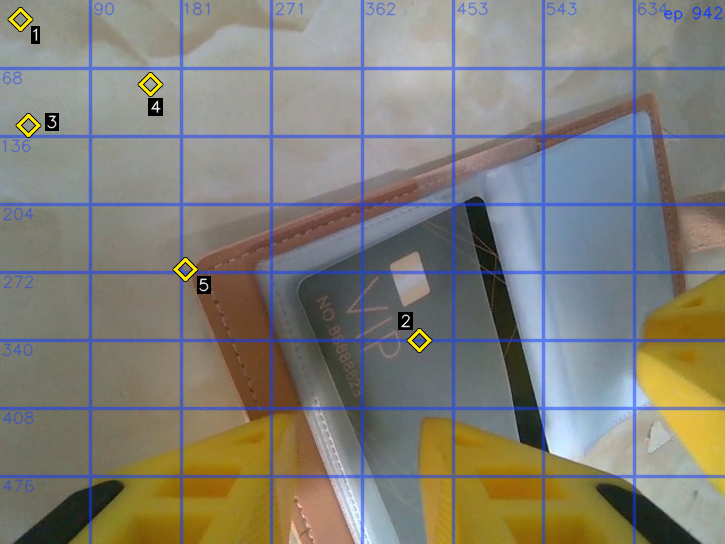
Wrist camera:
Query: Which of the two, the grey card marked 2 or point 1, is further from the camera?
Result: the grey card marked 2
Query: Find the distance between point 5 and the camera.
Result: 93 mm
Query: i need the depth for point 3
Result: 79 mm
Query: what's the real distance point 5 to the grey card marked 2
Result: 56 mm
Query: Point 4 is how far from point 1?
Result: 22 mm
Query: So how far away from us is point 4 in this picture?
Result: 87 mm
